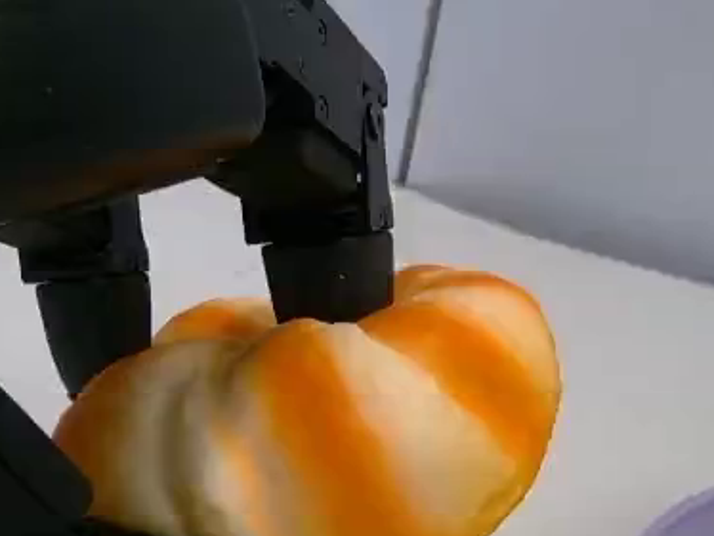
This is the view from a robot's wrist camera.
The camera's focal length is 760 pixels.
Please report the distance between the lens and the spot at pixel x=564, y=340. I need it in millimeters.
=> About 374 mm
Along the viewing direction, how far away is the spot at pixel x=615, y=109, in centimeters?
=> About 44.9 cm
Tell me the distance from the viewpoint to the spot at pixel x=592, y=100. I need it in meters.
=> About 0.451 m
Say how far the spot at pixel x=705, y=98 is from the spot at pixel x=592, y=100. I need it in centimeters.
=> About 5.7 cm
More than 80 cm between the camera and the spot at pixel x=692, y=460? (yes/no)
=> No
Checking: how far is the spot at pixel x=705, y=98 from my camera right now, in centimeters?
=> About 42.9 cm
